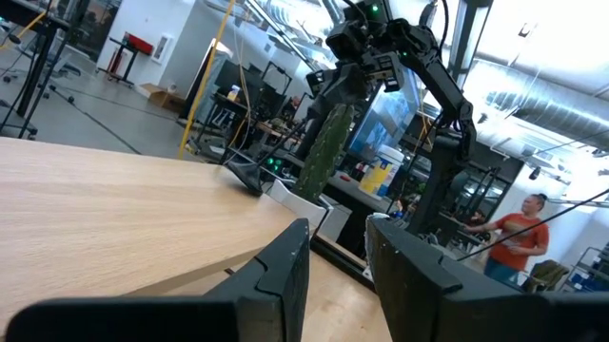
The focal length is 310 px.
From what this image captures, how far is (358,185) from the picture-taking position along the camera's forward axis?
133.4 cm

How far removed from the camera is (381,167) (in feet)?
4.106

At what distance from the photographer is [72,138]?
252.2cm

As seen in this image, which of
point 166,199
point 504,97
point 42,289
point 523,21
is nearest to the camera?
point 42,289

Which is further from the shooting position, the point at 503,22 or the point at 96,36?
the point at 96,36

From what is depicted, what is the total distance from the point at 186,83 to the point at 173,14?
0.997 m

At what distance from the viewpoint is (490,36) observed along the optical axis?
312.0cm

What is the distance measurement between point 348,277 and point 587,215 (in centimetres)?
484.8

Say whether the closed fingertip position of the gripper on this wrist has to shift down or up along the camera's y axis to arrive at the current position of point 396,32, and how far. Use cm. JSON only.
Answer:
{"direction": "up", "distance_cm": 26.2}

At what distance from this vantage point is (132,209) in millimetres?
240

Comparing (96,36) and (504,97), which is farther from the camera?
(96,36)

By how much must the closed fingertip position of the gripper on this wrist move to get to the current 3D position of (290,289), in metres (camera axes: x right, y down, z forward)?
(-0.014, 0.006, -0.042)

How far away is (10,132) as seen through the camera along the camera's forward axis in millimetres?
2152

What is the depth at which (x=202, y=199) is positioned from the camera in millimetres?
334

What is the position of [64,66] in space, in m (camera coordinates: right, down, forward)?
(-2.994, -1.339, 3.759)

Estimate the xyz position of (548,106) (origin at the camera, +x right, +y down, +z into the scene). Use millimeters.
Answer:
(2715, -759, 3422)

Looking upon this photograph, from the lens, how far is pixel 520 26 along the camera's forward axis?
9.364 ft

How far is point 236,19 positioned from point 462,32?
125.65 inches

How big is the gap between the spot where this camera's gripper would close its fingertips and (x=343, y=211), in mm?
1053

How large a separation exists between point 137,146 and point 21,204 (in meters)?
3.063

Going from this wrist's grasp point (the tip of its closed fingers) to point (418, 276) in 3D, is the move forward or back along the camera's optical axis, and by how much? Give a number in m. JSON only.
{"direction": "back", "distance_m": 0.042}

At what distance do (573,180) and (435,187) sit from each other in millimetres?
4770

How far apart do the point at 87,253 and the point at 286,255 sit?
0.503ft

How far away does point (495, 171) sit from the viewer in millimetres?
4210

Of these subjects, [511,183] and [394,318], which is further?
[511,183]

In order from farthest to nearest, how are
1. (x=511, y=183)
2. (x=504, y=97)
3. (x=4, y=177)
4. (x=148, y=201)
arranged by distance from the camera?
1. (x=511, y=183)
2. (x=504, y=97)
3. (x=148, y=201)
4. (x=4, y=177)

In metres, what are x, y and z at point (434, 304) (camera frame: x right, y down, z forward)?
(0.025, 0.026, 0.061)
